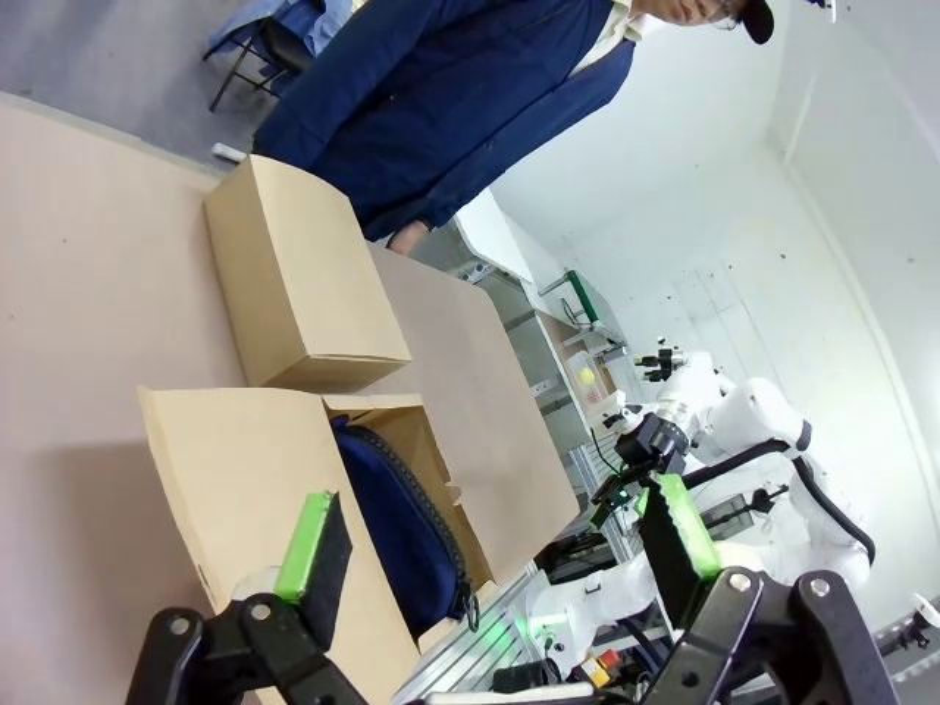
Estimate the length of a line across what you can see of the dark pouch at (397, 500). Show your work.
Physical span ≈ 18.7 cm
Edge pixels: (368, 429), (445, 615)
Apparent span = √((445 − 368)² + (615 − 429)²) = 201 px
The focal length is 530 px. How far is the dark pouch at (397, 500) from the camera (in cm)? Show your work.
Distance = focal length × physical span ÷ apparent span = 530 × 18.7 ÷ 201 = 49.3 cm
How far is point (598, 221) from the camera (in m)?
3.585
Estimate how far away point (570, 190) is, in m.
3.177
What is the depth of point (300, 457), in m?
0.383
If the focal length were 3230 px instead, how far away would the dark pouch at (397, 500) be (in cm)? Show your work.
Distance = focal length × physical span ÷ apparent span = 3230 × 18.7 ÷ 201 = 300.5 cm
